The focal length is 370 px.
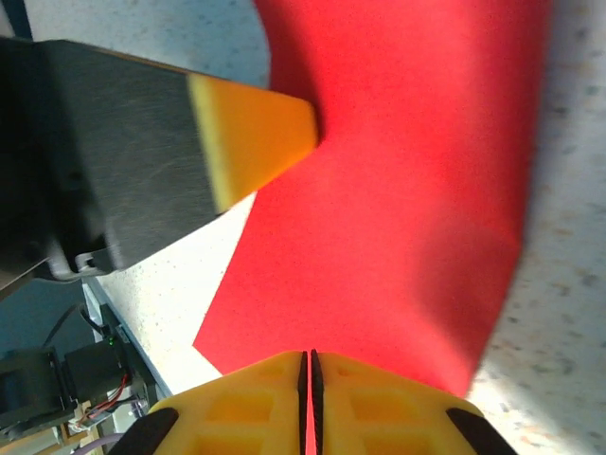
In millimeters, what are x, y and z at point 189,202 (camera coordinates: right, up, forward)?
(-30, 8, 98)

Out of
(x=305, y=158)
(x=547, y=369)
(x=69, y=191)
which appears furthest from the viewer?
(x=305, y=158)

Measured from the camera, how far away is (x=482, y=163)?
3.17 inches

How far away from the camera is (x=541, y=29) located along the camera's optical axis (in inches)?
2.65

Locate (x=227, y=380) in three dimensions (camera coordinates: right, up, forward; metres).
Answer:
(-0.015, -0.029, 0.072)

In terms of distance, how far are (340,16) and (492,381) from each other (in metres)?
0.103

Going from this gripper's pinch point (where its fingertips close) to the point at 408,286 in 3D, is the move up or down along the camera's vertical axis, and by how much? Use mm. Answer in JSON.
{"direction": "up", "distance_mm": 19}

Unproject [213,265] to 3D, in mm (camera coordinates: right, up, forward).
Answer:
(-50, -19, 206)

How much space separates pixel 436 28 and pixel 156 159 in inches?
2.86

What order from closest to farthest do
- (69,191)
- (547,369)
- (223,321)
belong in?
(547,369) < (69,191) < (223,321)

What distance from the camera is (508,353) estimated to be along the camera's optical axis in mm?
86

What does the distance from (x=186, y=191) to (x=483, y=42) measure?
0.076m

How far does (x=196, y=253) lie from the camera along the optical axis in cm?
22.2

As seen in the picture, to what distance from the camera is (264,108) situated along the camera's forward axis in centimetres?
9.9

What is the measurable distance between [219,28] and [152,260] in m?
0.204

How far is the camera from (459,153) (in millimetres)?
84

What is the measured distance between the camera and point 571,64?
6.5 cm

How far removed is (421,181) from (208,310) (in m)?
0.172

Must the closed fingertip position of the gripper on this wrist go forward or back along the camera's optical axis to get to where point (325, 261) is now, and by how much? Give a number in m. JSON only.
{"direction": "forward", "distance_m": 0.037}

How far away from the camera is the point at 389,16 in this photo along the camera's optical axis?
3.53 inches

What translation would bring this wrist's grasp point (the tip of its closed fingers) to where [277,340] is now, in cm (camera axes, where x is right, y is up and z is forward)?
(-1.4, -1.5, 7.6)

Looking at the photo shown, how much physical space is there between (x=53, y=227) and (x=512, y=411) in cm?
12.9

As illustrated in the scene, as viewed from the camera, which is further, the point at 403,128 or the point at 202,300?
the point at 202,300

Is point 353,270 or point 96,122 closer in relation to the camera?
point 96,122

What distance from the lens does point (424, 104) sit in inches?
3.46

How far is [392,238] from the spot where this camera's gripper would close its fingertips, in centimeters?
4.2

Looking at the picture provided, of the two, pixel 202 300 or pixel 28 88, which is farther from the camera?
pixel 202 300
